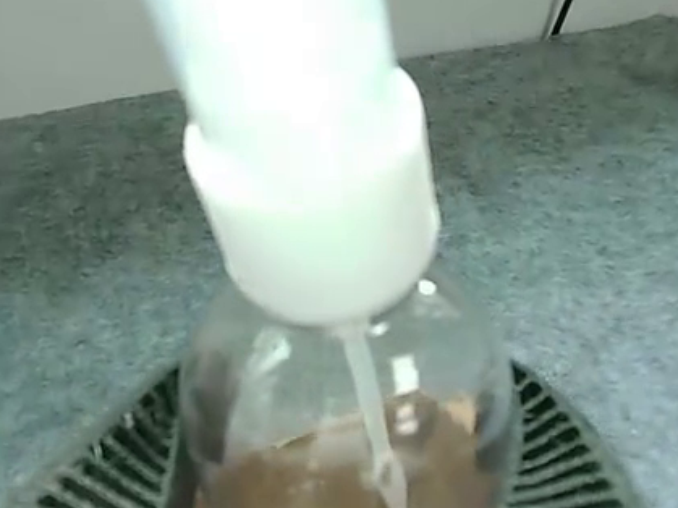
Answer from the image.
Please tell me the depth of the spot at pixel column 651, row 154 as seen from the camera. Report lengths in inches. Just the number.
11.8

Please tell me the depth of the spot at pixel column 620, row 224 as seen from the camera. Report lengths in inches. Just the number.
10.4

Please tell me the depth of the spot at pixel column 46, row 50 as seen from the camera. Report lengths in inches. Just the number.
11.2

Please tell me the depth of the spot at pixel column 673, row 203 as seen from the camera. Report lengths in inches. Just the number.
10.9

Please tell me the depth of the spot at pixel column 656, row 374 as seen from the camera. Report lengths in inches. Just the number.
8.4

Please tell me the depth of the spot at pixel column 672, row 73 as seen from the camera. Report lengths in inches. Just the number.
13.8

